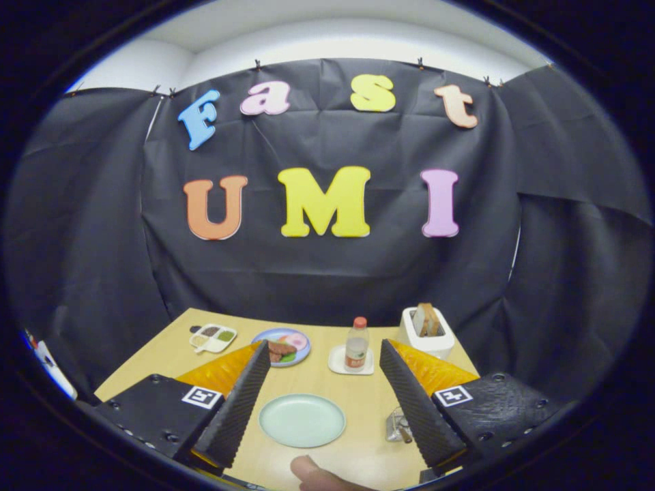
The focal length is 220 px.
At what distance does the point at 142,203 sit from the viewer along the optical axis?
2.751 feet

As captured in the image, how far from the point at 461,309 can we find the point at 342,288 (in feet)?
1.877

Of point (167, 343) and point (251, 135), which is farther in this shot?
point (251, 135)

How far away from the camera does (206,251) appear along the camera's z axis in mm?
905

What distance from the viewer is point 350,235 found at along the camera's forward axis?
2.812 ft

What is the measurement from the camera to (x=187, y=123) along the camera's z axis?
812 millimetres

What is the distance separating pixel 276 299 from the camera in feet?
3.044

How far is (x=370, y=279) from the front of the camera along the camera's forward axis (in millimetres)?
872

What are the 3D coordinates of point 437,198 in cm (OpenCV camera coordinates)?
(43.5, -21.9, 78.1)

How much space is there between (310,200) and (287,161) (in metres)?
0.216

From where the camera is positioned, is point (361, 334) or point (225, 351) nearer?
point (361, 334)

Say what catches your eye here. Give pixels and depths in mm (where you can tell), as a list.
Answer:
- pale wooden table [156, 361]
- round pale-green plate [302, 420]
- white divided dish [213, 337]: 657 mm
- wire cutlery holder [396, 426]
- white square coaster [338, 362]: 588 mm

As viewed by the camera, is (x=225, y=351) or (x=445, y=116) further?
(x=445, y=116)

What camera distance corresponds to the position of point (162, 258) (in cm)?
91.4

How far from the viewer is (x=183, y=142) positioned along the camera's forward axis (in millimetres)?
828

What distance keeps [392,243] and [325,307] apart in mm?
419

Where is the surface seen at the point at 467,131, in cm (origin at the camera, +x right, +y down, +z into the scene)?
(62.6, -58.9, 69.7)

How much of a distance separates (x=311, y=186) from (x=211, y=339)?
769mm
